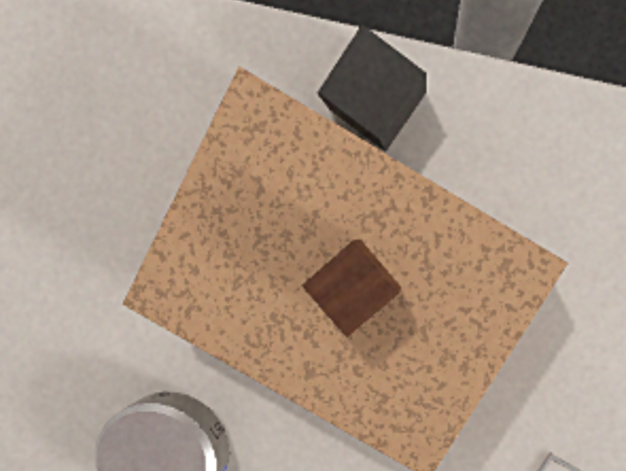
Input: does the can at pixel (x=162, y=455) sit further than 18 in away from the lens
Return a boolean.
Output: false
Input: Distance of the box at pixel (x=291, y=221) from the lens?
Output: 12 in
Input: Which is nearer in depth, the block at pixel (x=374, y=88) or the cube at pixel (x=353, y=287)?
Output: the cube
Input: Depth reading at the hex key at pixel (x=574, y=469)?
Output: 13 in
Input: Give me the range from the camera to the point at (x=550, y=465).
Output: 13 in
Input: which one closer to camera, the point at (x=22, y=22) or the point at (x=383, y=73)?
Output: the point at (x=383, y=73)
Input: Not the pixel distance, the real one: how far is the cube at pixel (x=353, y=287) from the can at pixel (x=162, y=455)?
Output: 8 in
